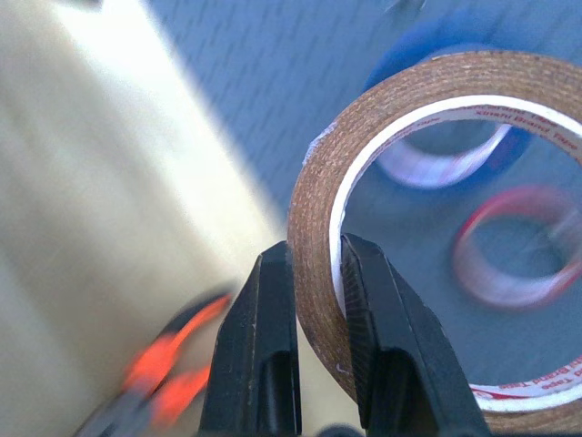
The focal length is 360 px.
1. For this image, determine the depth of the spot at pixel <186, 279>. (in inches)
Approximately 11.5 inches.
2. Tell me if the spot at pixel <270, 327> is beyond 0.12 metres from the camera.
No.
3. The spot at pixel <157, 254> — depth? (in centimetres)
28.1 centimetres.
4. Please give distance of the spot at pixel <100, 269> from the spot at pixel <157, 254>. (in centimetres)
roughly 4.7 centimetres
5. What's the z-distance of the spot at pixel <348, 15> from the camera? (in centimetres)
The depth is 25.8 centimetres.
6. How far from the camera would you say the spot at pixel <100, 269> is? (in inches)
The spot at pixel <100, 269> sits about 9.5 inches away.
